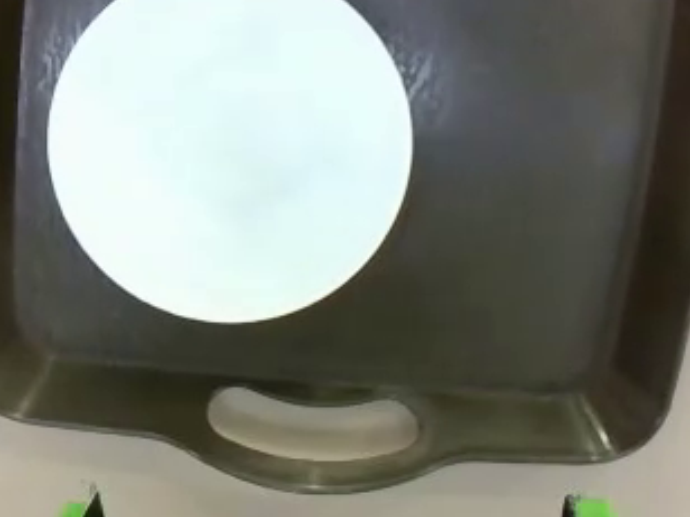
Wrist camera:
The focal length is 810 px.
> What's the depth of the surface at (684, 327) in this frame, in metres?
0.307 m
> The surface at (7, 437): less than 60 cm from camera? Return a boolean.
true
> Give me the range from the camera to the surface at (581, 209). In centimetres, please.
31.8 cm
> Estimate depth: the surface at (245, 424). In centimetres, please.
32.2 cm
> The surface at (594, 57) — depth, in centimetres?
30.3 cm
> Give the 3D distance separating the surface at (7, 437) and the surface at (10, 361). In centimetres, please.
4.4 cm
